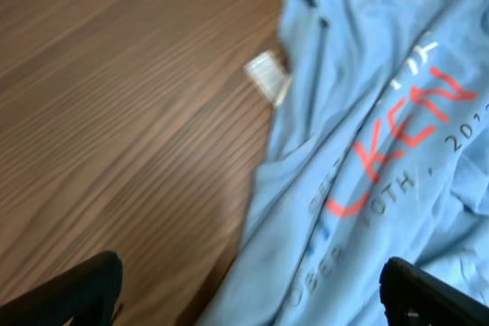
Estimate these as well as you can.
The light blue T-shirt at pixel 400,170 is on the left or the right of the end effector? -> right
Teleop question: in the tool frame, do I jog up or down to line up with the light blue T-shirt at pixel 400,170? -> down
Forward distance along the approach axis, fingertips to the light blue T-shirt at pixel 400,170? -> 0.168 m
